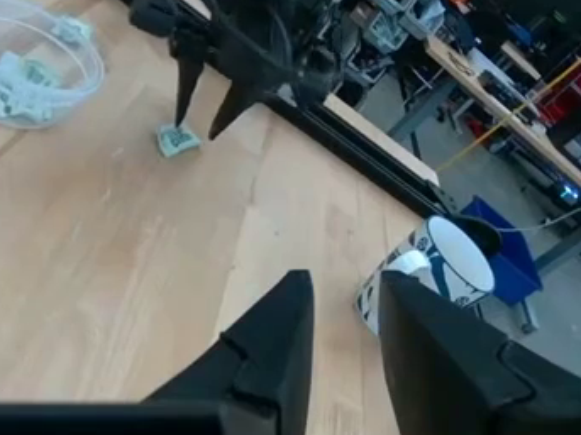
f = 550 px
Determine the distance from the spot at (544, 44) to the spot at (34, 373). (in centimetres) I get 488.7 cm.
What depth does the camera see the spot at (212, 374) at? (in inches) 2.5 in, roughly.
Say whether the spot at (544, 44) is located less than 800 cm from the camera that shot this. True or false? true
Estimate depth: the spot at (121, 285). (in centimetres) Estimated at 36.7 cm.
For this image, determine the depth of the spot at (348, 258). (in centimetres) The camera is 57.5 cm from the spot at (348, 258).
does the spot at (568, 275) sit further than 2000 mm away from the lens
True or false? true
